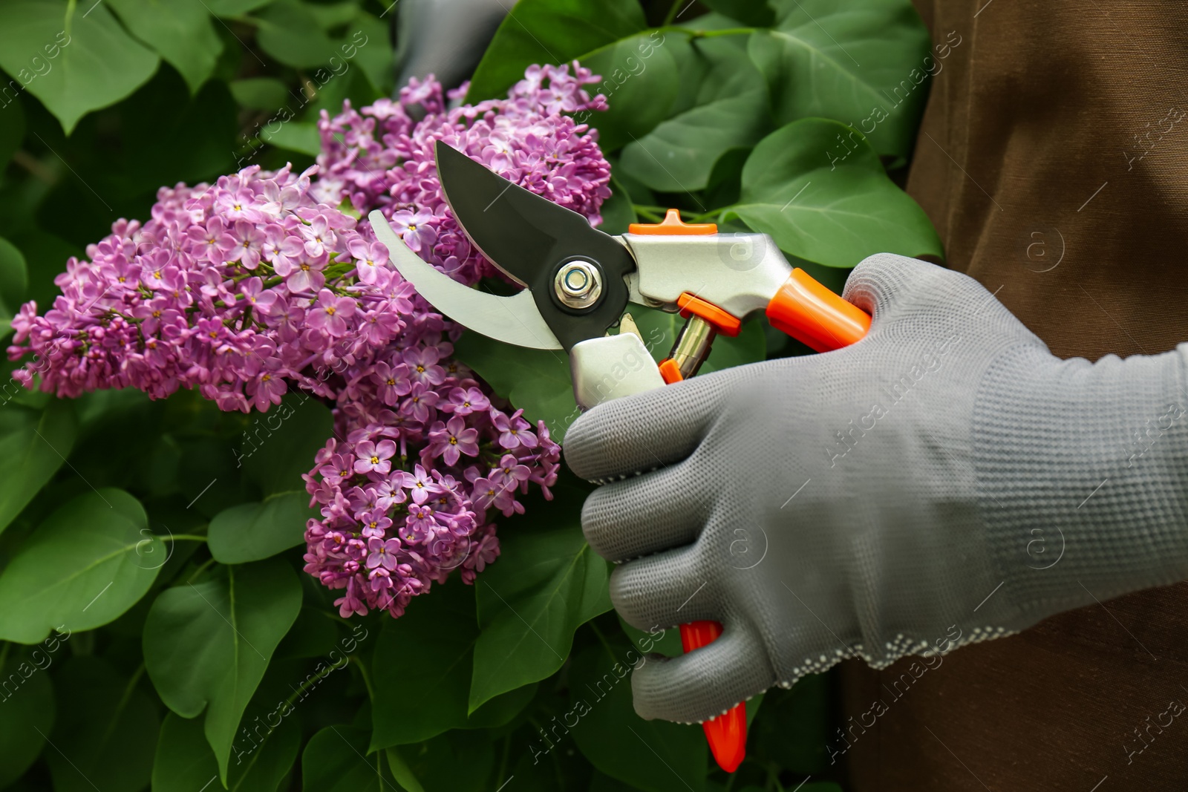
**Please tell me the depth of the green leaf at (536, 600) as seen from the camera. In centimetres, please.**
31.5 centimetres

**The spot at pixel (673, 675) or the spot at pixel (1009, 262): which one is farther away from the camera?**
The spot at pixel (1009, 262)

**what is distance of the curved cutting blade at (536, 243) to the camera
In centimetres, please.**
27.8 centimetres

**Give the depth of the pruning shears at (601, 298) relative to the camera. In centimetres, please.**
27.6 centimetres

**The spot at pixel (1052, 265) is how far from the camera? In centimetres, please.**
31.7 centimetres

**How far does the spot at pixel (231, 236) lie from the point of view of this shot? In centimetres, please.**
27.6 centimetres

